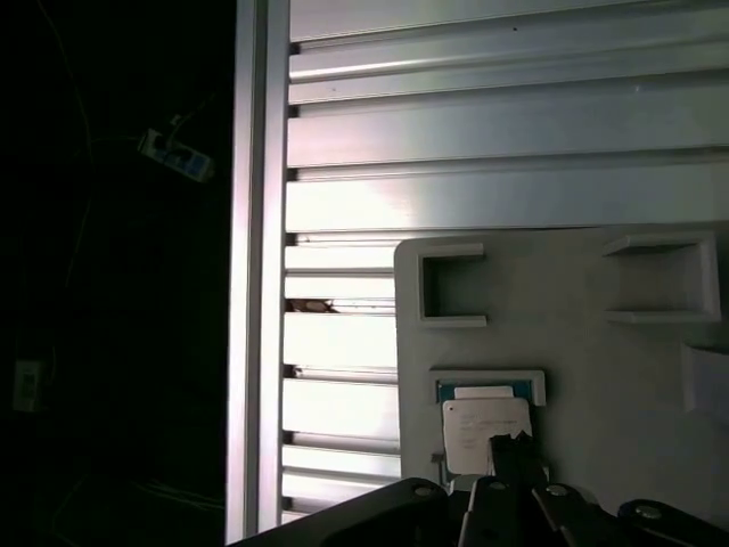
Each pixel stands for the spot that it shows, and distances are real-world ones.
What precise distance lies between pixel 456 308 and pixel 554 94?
0.125 metres

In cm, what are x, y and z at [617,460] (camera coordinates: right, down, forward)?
(12.5, 8.8, 21.9)

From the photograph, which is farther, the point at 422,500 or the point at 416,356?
the point at 416,356

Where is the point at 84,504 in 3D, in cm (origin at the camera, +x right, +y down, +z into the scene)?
(-81.2, 65.0, 130.7)

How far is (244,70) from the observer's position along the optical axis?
0.884 ft

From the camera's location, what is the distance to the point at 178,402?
4.031 ft

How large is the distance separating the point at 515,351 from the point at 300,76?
0.199m

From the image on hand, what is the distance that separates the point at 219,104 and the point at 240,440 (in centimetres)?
117.9

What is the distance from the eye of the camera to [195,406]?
121.5cm

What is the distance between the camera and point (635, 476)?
0.217 metres

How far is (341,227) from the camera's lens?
0.261 meters

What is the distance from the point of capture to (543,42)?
0.240m

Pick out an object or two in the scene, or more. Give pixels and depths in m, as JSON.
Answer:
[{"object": "cpu", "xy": [478, 427], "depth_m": 0.222}]

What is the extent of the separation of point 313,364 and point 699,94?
0.244 m

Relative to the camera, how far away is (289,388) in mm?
265

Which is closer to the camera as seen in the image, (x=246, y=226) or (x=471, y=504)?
(x=471, y=504)

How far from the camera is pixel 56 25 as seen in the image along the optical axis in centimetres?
144.4
